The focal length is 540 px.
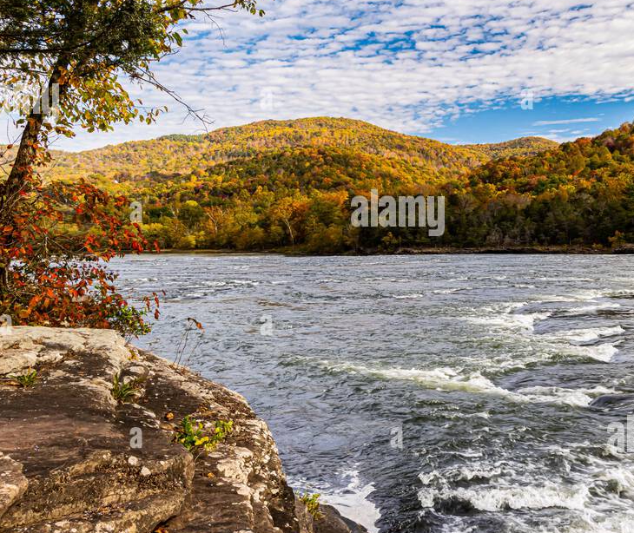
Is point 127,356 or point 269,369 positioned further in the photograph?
point 269,369

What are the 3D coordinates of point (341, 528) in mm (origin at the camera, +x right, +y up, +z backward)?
(340, -3091, -6510)

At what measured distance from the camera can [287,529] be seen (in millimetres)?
5159

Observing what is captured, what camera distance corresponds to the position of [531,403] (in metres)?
10.7

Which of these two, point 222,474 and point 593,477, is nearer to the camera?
point 222,474

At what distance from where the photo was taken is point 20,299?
10037 mm

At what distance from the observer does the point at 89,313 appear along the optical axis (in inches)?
417

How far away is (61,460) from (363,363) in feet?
37.4

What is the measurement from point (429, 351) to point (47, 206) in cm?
1063

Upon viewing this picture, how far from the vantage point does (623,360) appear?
44.3 ft

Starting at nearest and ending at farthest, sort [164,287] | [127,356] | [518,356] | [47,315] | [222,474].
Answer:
[222,474], [127,356], [47,315], [518,356], [164,287]

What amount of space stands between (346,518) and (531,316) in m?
17.2

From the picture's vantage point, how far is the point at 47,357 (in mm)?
6758

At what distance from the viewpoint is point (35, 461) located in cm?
429

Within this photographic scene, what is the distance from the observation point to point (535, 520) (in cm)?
631

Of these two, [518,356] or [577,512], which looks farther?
[518,356]

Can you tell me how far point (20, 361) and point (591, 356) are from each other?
1327 centimetres

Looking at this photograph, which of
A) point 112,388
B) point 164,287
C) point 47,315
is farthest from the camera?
point 164,287

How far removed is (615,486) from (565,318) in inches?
606

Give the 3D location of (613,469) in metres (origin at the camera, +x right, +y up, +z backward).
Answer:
(4.32, -2.95, -7.38)

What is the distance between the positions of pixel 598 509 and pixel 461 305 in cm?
2032

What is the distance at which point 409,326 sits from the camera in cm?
2068

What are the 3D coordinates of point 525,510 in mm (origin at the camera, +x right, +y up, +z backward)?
(2634, -3072, -6559)
